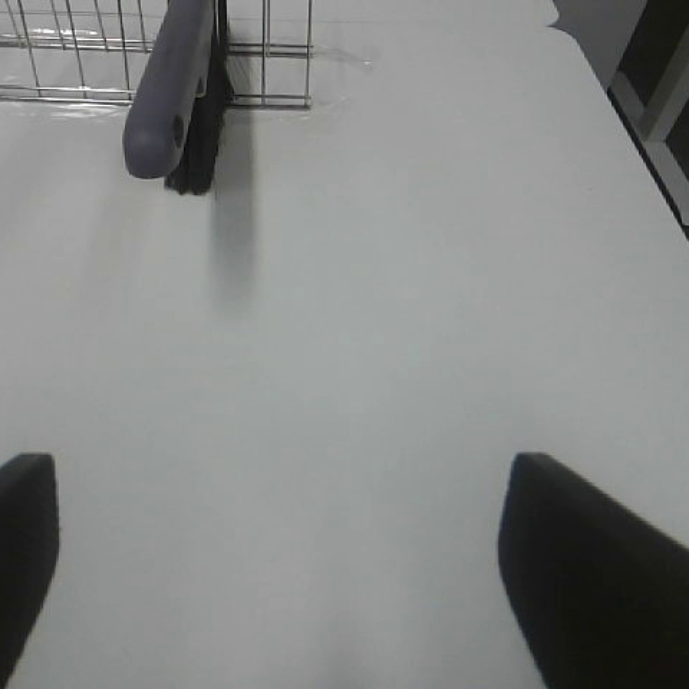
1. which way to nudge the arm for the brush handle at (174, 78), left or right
Left, as far as I can tell.
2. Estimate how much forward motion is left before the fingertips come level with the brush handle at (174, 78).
It's 32.0 cm.
